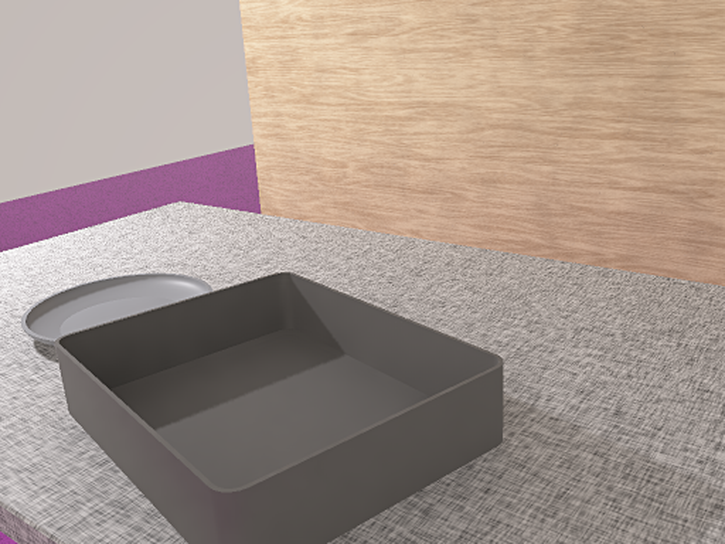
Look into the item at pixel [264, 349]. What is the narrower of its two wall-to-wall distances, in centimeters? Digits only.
23.1

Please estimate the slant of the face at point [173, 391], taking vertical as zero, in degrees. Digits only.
90

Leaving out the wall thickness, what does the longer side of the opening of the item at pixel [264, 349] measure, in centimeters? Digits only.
29.2

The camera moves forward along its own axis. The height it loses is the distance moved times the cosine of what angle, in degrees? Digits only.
71

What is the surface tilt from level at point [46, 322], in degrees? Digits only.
21

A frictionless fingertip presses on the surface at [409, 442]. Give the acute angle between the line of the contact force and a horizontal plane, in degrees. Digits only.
0

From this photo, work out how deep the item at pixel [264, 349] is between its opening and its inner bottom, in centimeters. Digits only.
6.1

